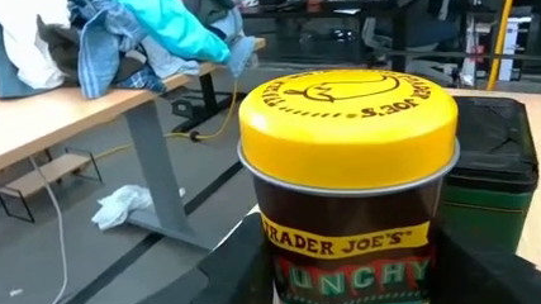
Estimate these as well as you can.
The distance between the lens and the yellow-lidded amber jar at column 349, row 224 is 0.079 m.
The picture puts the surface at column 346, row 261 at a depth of 0.084 m.
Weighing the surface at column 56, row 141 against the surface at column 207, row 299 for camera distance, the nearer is the surface at column 207, row 299.
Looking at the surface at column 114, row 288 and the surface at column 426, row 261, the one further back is the surface at column 114, row 288.
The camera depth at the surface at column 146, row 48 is 1.148 m.
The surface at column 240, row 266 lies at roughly 0.074 m from the camera.
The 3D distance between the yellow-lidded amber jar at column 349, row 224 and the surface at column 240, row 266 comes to 0.022 m.
